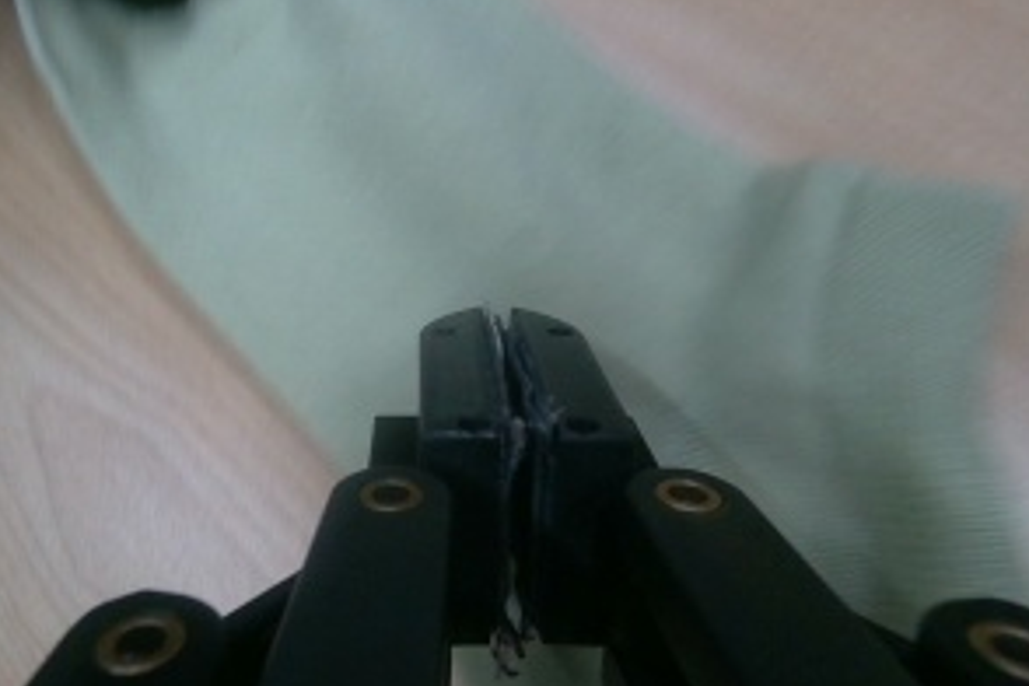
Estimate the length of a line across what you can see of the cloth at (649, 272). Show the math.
Physical span ≈ 16.9 cm
Opposite edges: (57, 101), (978, 368)
Span in pixels = √((978 - 57)² + (368 - 101)²) = 959 px
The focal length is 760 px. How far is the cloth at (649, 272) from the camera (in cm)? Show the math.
Depth = focal length × physical span / span in pixels = 760 × 16.9 / 959 = 13.4 cm
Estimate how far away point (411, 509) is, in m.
0.07
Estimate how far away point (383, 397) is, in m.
0.12
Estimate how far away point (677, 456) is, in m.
0.12
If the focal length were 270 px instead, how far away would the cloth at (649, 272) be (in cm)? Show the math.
Depth = focal length × physical span / span in pixels = 270 × 16.9 / 959 = 4.8 cm
